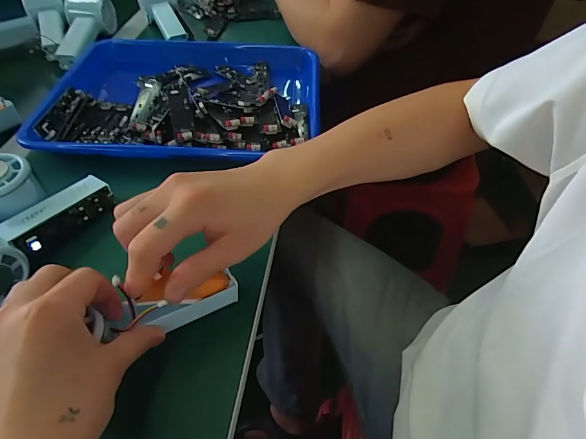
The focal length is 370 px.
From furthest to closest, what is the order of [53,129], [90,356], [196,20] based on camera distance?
[196,20] → [53,129] → [90,356]

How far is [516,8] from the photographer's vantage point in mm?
617

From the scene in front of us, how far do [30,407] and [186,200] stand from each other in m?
0.130

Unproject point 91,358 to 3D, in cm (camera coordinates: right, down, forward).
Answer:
(-11.3, 7.8, 20.7)

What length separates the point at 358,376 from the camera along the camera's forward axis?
482 millimetres

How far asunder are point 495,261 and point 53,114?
43.39 inches

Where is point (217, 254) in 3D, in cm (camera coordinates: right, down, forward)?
(-5.3, 2.5, 25.7)

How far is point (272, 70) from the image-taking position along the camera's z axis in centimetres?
55.1

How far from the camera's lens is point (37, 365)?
0.592ft

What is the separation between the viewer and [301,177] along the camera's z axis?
11.98 inches

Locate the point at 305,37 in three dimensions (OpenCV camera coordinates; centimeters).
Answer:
(2.0, -28.8, 58.3)

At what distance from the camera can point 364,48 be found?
1.707 ft

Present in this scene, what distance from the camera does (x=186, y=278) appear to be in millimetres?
246

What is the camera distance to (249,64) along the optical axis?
0.549m

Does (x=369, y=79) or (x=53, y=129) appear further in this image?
(x=369, y=79)

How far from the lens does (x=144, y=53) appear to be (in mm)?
555

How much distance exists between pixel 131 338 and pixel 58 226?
0.154 metres

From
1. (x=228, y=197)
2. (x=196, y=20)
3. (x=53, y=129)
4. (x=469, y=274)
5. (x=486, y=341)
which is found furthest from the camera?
(x=469, y=274)

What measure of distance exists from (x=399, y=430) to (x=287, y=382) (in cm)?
38.4

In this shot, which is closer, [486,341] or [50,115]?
[486,341]

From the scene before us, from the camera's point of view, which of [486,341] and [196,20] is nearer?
[486,341]

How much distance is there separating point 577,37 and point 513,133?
0.081 metres

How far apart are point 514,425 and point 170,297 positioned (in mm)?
282
